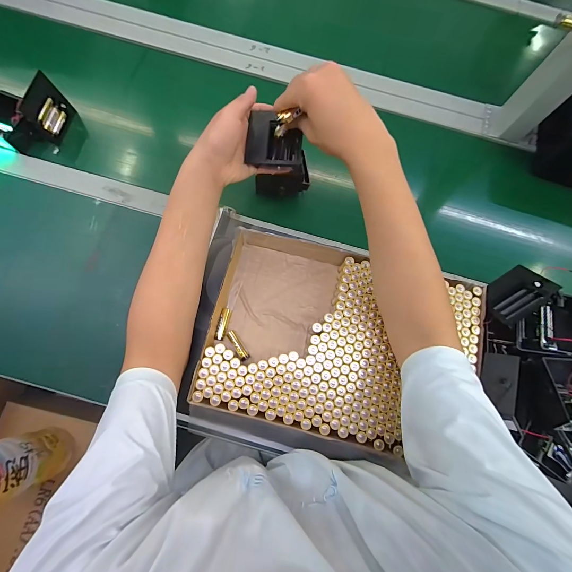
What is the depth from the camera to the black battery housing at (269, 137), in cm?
41.8
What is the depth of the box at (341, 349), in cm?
43.6
